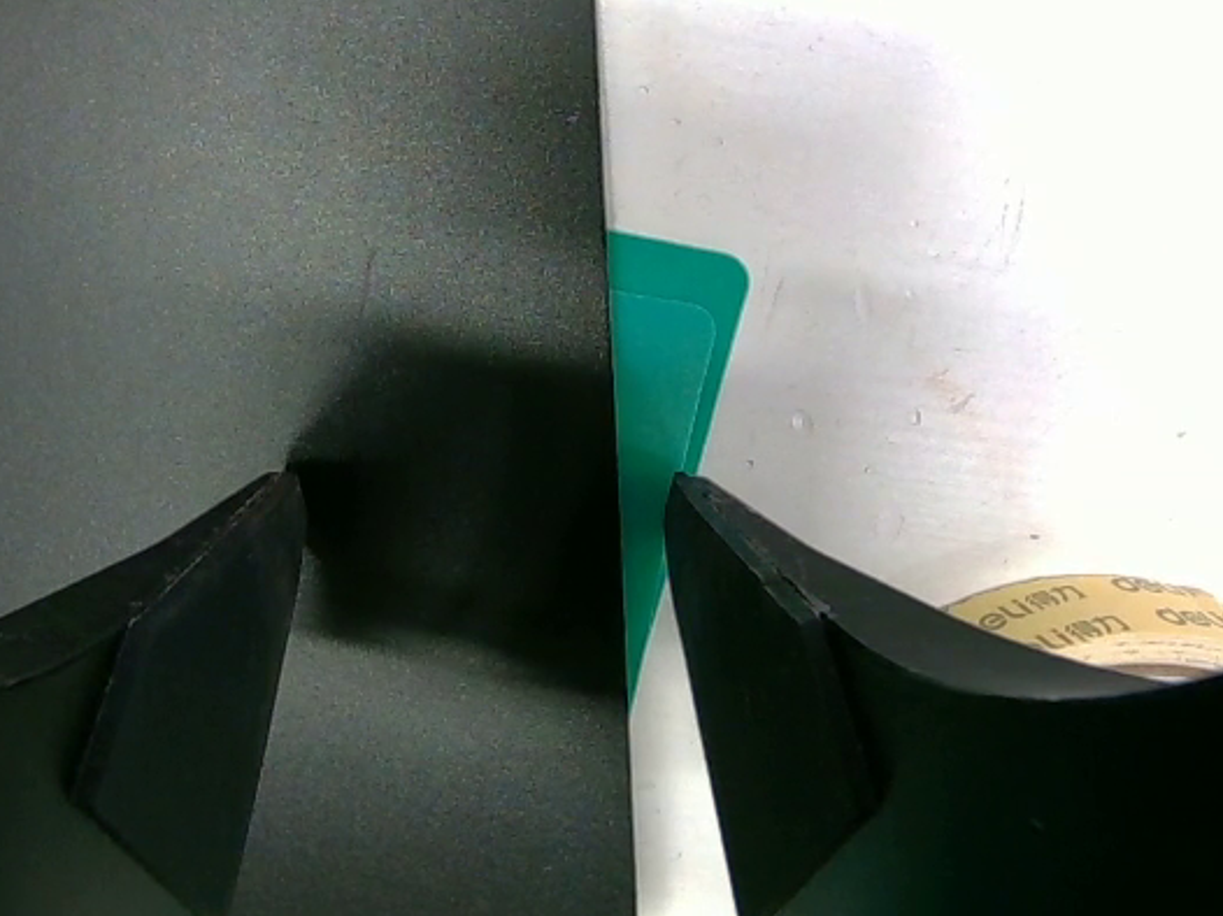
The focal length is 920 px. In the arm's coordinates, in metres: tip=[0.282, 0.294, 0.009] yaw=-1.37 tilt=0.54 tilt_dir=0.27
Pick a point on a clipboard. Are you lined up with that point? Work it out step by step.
Clipboard: pixel (163, 161)
Where the gripper would land: (482, 482)
Gap right in the image ≈ -0.048 m
Gap up in the image ≈ 0.054 m
Image right, in the arm's axes = (cos(yaw), sin(yaw)) = (cos(-1.37), sin(-1.37)) = (0.199, -0.980)
Image up, in the arm's axes = (-sin(yaw), cos(yaw)) = (0.980, 0.199)
Move = gap right · image right + gap up · image up = -0.048 · (0.199, -0.980) + 0.054 · (0.980, 0.199) = (0.043, 0.058) m
Goal = tip + move = (0.282, 0.294) + (0.043, 0.058) = (0.325, 0.352) m
Length of the move = √(0.043² + 0.058²) = 0.072 m
Lined up (within 0.02 m)? 0.072 ≥ 0.02, so no
